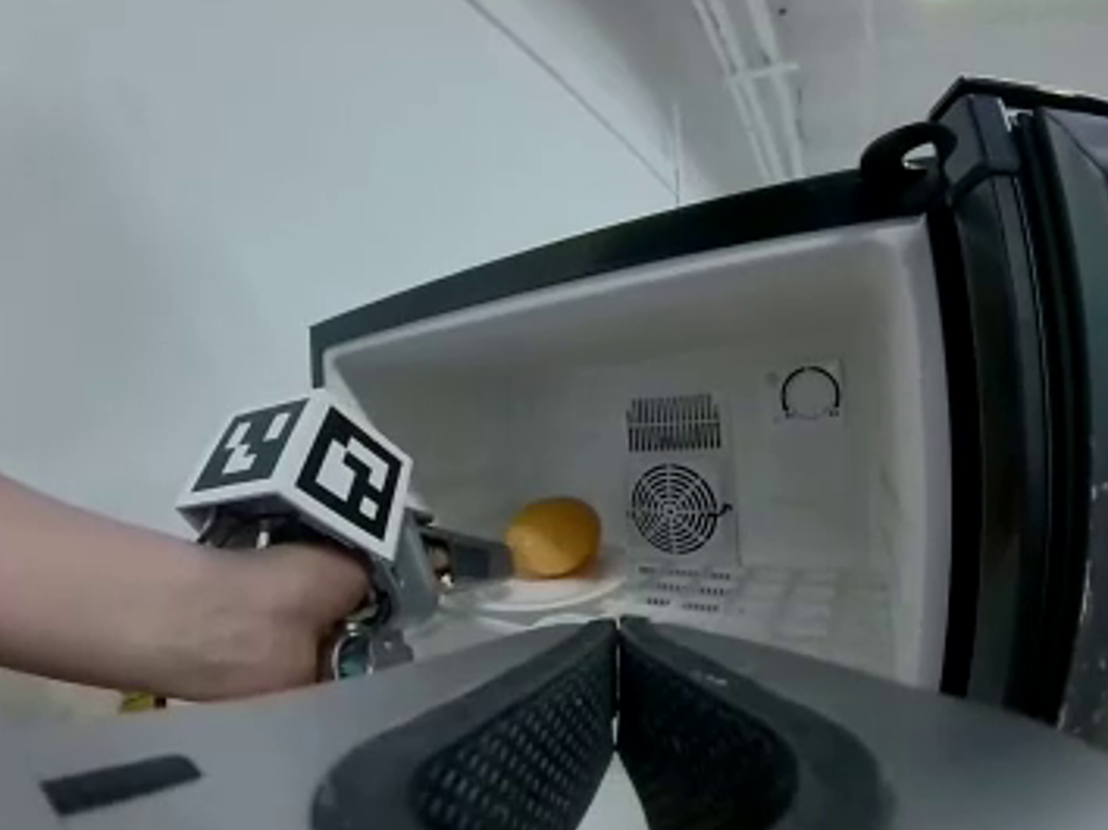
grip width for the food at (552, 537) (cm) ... 7
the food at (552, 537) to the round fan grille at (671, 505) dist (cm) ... 11
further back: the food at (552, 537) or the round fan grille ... round fan grille
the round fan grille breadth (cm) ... 8
